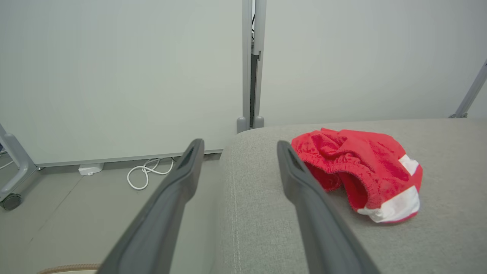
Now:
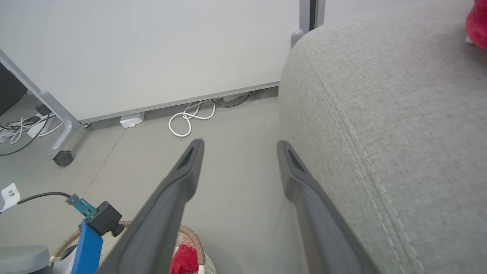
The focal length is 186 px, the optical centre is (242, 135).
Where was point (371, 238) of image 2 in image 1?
[228, 259]
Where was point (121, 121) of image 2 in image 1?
[80, 169]
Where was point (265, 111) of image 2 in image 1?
[215, 171]
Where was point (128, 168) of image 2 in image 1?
[80, 217]
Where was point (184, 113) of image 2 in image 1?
[143, 167]
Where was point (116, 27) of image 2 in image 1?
[99, 96]
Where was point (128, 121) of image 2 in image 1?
[86, 169]
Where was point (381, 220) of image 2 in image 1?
[233, 251]
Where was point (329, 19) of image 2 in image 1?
[263, 112]
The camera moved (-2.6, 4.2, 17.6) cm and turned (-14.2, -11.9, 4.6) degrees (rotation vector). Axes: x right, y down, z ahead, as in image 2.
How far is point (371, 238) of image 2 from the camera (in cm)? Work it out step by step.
Match in image 1: (228, 259)
Lens distortion: small
With the camera's turn undone = (228, 259) rotated by (14.2, 11.9, -4.6) degrees = (274, 201)
Disparity in x = 274 − 371 = -97 px
Pixels from centre = 274 − 242 = 32 px
Depth = (focal length × move right − pixels from centre × move ahead) / disparity = (186 × (-2.6) − 32 × 17.6) / (-97) = (-483.6 − 563.2) / (-97) = -1046.8 / (-97) = 10.8 cm
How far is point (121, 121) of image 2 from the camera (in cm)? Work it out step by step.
Match in image 1: (80, 169)
Lens distortion: too large to triangulate
Depth ≈ 78.7 cm
